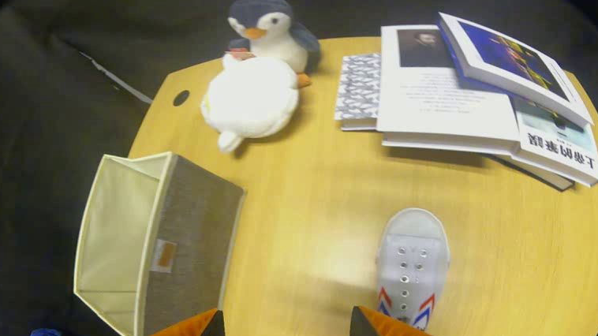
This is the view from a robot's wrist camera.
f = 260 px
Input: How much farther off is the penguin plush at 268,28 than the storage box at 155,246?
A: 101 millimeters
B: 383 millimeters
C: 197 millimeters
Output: A
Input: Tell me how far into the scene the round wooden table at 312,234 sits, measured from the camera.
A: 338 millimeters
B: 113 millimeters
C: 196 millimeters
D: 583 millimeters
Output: A
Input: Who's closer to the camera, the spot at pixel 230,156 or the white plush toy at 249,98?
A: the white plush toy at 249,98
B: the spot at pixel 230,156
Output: A
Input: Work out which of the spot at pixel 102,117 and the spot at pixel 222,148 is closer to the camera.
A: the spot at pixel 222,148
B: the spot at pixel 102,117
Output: A
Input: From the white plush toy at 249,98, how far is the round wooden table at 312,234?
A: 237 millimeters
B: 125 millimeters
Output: A
